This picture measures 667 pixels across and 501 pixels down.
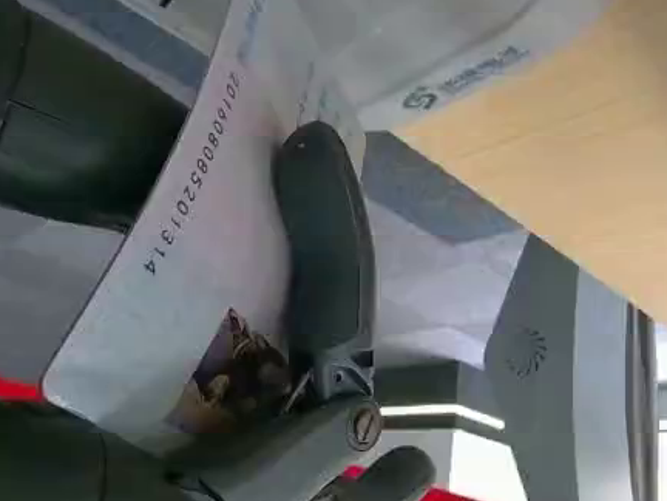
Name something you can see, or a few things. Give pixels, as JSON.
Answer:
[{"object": "white card", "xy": [192, 238]}, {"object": "light wooden tabletop", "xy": [622, 177]}]

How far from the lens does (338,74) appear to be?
0.169m

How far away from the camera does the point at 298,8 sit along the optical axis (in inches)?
5.92

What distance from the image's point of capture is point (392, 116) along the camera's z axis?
0.189 meters

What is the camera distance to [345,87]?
0.173 meters

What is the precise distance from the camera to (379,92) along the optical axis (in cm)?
17.5

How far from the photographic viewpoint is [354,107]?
180 mm
